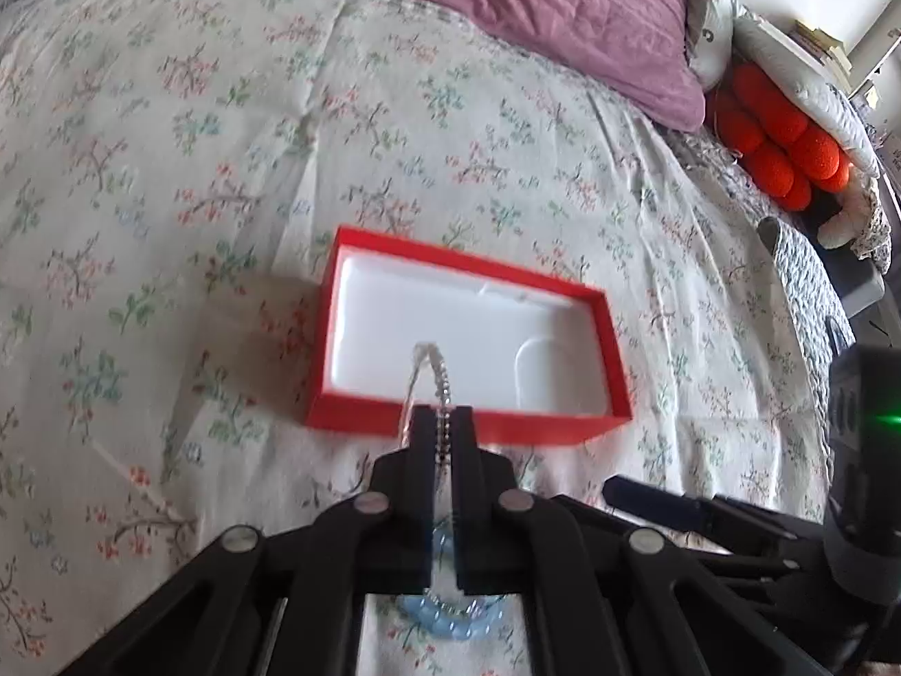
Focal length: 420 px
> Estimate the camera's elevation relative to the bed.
The camera is at 8.5 inches.
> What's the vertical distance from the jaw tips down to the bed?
I'd estimate 3.8 inches.
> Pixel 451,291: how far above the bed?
It's 1.1 inches up.
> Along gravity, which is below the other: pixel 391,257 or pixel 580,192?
Pixel 580,192 is lower.
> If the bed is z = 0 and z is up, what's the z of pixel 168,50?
It's 0.7 inches up.
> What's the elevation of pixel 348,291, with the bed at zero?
Its height is 1.2 inches.
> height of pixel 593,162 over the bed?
It's 0.7 inches up.
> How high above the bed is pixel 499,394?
It's 1.0 inches up.
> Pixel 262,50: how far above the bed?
Its height is 0.9 inches.
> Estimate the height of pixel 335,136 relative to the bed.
It's 0.0 inches up.
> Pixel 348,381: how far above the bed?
Its height is 1.2 inches.
